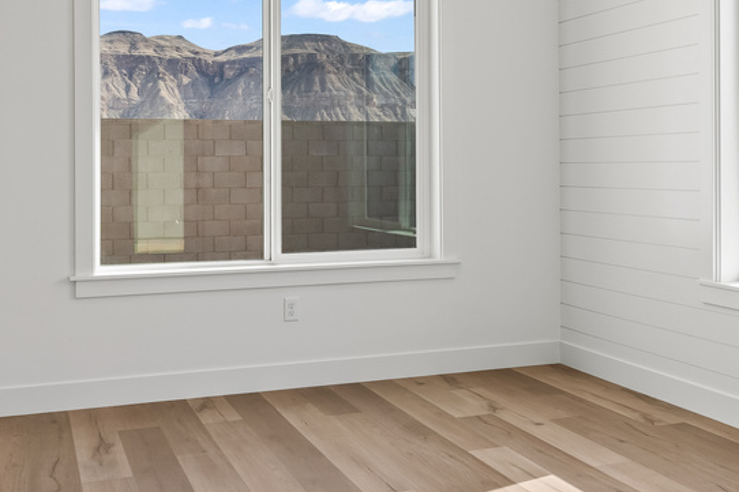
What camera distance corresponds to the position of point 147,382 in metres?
4.11

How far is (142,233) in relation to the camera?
4.19 metres

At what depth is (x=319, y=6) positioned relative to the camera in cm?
443

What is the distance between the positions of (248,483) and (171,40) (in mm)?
2175

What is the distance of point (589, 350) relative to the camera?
4654 millimetres

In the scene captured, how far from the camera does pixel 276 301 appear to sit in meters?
4.33

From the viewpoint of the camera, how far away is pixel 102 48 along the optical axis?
408 centimetres

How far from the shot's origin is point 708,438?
359 centimetres

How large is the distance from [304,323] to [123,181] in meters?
1.12

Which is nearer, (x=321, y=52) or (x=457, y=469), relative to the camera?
(x=457, y=469)

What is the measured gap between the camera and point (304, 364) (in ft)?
14.4

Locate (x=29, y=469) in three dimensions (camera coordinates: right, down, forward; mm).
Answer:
(-1228, 800, 3248)

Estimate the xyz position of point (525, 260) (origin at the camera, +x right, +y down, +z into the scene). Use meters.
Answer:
(0.85, 0.08, 4.82)

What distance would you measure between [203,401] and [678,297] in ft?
7.29

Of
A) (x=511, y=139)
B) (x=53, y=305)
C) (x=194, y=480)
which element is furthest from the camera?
(x=511, y=139)

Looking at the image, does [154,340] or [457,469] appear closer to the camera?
[457,469]

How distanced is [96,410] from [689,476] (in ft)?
8.13

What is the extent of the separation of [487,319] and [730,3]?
6.59 feet

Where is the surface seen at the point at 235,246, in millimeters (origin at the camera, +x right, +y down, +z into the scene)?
(-664, -5, 4355)

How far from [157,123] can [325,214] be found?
956 mm

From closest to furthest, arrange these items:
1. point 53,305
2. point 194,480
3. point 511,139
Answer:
point 194,480
point 53,305
point 511,139

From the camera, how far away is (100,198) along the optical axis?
13.5ft
